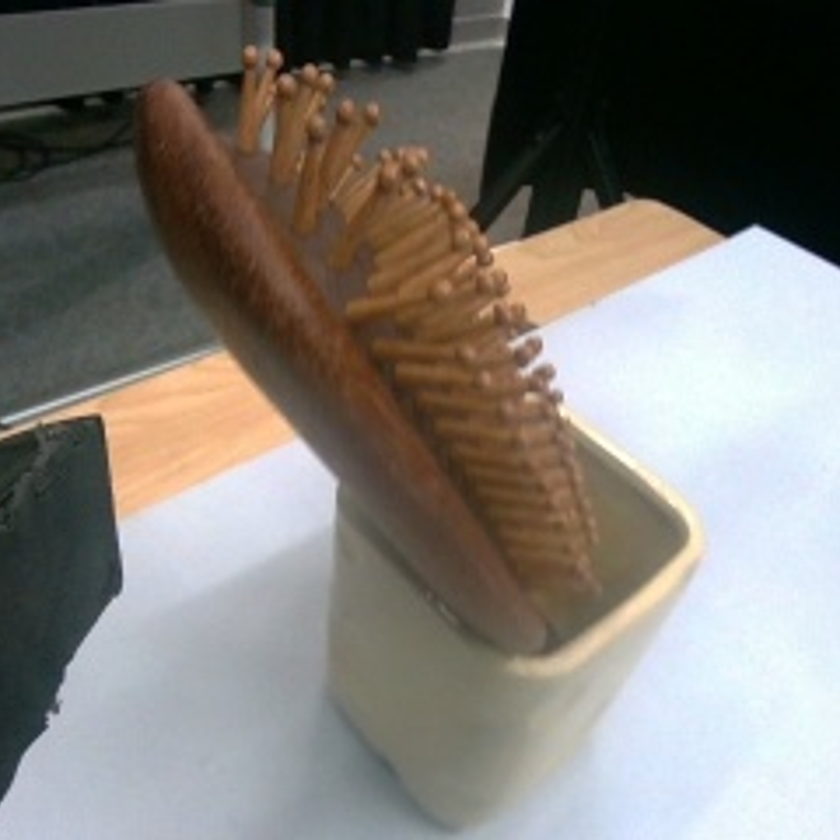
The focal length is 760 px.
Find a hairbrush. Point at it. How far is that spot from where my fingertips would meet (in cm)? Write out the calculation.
Where the fingertips would meet: at (487, 434), depth ≈ 11.2 cm
Hairbrush: at (330, 253), depth ≈ 10.4 cm
Forward = object depth − fingertip depth = 10.4 − 11.2 = -0.8 cm
Right of the fingertips ≈ -2.2 cm
Down from the fingertips ≈ -2.5 cm
Straight-line distance = √(forward² + right² + down²) = √((-0.8)² + (-2.2)² + (-2.5)²) = 3.4 cm
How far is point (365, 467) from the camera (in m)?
0.107
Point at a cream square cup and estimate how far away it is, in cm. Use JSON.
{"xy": [474, 715], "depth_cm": 19.1}
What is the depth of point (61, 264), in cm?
147.4
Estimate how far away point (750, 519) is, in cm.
36.2
